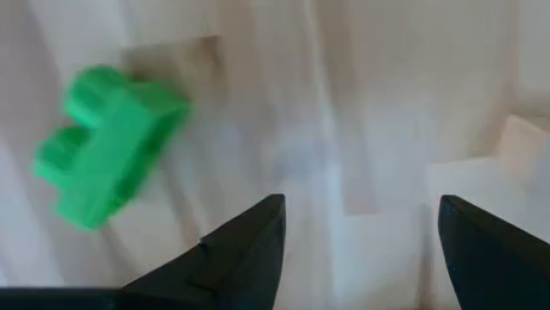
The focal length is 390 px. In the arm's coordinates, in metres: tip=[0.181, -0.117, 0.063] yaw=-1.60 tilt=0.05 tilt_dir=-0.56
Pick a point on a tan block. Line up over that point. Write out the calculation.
Tan block: pixel (545, 162)
Where the gripper would land: (351, 137)
Error right in the image ≈ 0.097 m
Error up in the image ≈ -0.014 m
Image right, in the arm's axes = (cos(yaw), sin(yaw)) = (cos(-1.60), sin(-1.60)) = (-0.029, -1.000)
Image up, in the arm's axes = (-sin(yaw), cos(yaw)) = (1.000, -0.029)
Move = error right × image right + error up × image up = 0.097 × (-0.029, -1.000) + (-0.014) × (1.000, -0.029) = (-0.017, -0.097) m
Goal = tip + move = (0.181, -0.117) + (-0.017, -0.097) = (0.164, -0.214) m
Length of the move = √((-0.017)² + (-0.097)²) = 0.098 m
Lined up before the move (within 0.02 m)? 0.098 ≥ 0.02, so no
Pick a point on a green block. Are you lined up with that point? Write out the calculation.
Green block: pixel (106, 160)
Where the gripper would land: (351, 137)
Error right in the image ≈ -0.099 m
Error up in the image ≈ 0.001 m
Image right, in the arm's axes = (cos(yaw), sin(yaw)) = (cos(-1.60), sin(-1.60)) = (-0.029, -1.000)
Image up, in the arm's axes = (-sin(yaw), cos(yaw)) = (1.000, -0.029)
Move = error right × image right + error up × image up = -0.099 × (-0.029, -1.000) + 0.001 × (1.000, -0.029) = (0.004, 0.099) m
Goal = tip + move = (0.181, -0.117) + (0.004, 0.099) = (0.185, -0.018) m
Length of the move = √(0.004² + 0.099²) = 0.099 m
Lined up (within 0.02 m)? 0.099 ≥ 0.02, so no
